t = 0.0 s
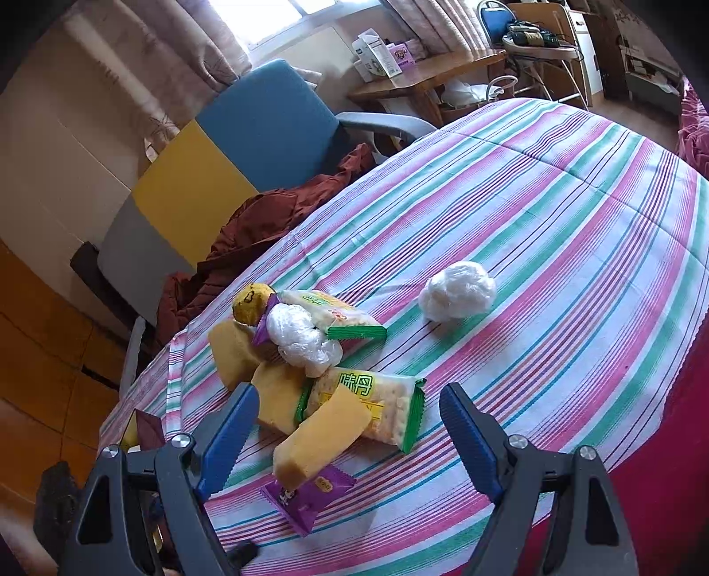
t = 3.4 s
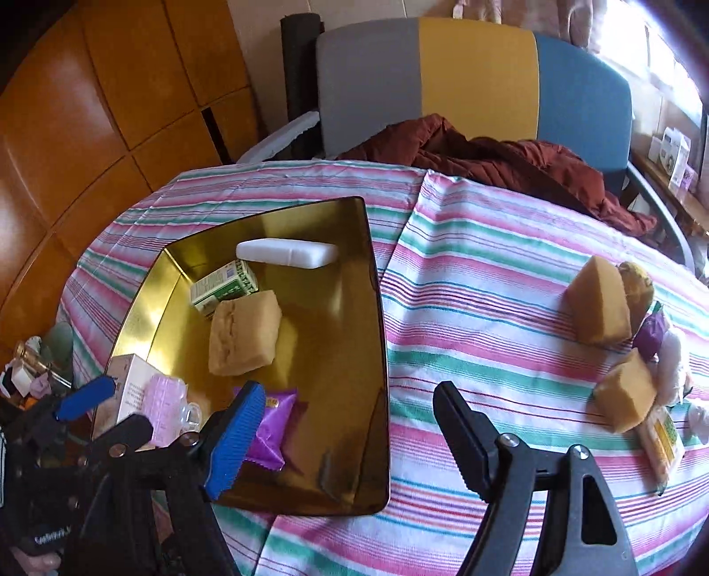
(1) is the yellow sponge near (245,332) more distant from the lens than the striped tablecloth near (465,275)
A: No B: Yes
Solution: A
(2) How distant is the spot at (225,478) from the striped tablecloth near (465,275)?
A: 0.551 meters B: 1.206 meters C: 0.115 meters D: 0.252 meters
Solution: D
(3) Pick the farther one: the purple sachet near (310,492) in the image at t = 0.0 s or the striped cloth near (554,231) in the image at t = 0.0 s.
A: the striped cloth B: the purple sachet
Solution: A
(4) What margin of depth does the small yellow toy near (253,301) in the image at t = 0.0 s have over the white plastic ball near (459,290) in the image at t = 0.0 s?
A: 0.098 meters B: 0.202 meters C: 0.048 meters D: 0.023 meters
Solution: A
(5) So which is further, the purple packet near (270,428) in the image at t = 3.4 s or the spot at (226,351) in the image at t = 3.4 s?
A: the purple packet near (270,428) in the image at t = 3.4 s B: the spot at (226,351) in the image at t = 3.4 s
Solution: B
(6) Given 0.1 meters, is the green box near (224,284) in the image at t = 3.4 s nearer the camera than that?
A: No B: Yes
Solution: A
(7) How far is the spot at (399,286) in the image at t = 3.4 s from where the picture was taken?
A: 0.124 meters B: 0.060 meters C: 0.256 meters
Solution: C
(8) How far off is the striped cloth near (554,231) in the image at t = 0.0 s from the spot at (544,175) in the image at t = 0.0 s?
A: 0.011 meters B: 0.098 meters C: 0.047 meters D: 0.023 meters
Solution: B
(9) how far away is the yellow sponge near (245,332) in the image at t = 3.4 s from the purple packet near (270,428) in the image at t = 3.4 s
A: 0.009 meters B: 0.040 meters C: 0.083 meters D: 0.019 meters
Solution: C
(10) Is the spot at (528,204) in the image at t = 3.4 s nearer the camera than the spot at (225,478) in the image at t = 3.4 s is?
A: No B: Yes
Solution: A
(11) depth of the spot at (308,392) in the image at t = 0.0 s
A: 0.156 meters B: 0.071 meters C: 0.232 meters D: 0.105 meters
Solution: C
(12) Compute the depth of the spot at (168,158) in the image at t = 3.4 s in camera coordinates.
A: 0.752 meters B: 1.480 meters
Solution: A
